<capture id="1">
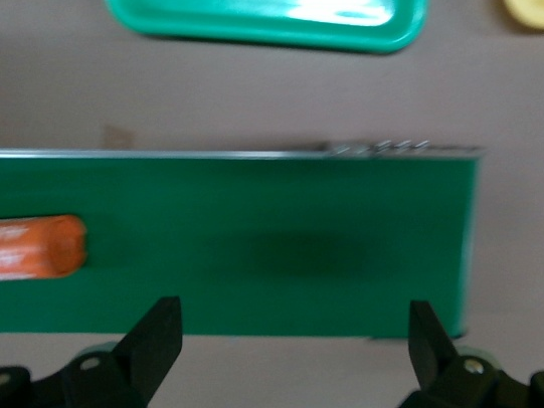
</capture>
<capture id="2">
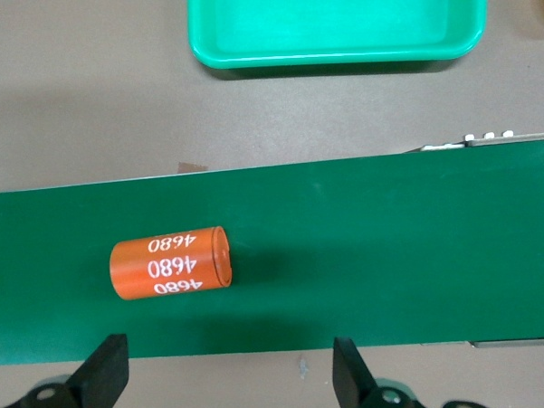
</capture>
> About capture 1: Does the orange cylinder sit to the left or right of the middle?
left
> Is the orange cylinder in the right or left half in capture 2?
left
